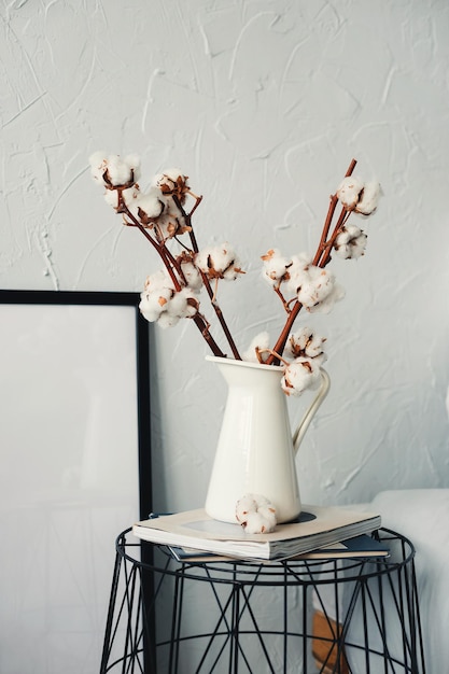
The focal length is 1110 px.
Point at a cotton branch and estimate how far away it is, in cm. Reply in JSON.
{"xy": [317, 261], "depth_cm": 145.6}
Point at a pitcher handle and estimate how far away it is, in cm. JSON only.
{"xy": [311, 410], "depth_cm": 149.6}
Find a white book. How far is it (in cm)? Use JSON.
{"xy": [257, 544], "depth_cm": 132.3}
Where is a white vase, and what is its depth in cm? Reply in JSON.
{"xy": [257, 440], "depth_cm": 143.9}
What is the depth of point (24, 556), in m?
1.576
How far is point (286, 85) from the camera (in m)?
1.764
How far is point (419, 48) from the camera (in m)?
1.863
